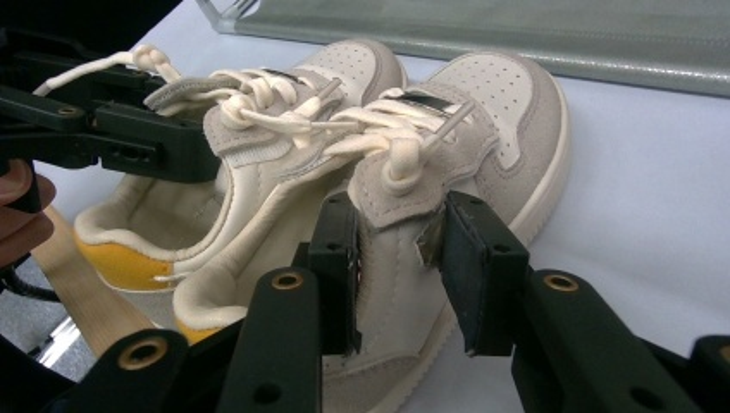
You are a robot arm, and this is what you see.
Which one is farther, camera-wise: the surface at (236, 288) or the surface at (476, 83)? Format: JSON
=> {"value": "surface at (476, 83)"}
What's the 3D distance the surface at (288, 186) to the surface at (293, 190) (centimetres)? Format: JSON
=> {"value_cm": 0.2}
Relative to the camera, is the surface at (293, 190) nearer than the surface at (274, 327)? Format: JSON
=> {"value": false}
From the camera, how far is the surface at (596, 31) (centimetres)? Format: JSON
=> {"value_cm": 17.9}
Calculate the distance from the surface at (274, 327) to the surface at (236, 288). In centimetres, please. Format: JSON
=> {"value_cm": 5.2}
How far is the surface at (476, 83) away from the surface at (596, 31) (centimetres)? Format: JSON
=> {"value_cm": 9.8}
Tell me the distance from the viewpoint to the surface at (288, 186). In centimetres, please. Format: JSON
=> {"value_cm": 10.2}
